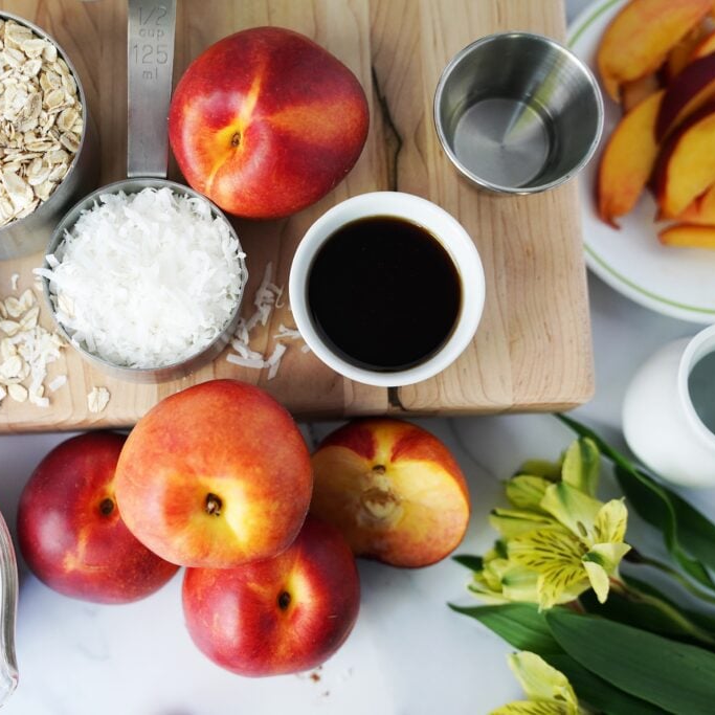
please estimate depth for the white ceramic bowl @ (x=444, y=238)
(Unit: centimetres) 48.9
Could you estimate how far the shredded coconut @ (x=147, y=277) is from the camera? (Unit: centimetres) 46.9
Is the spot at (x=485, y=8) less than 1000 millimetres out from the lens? Yes
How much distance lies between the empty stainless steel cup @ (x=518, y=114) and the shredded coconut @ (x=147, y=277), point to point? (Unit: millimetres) 175
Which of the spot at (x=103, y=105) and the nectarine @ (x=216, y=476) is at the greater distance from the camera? spot at (x=103, y=105)
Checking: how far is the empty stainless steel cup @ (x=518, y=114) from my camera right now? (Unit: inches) 21.1
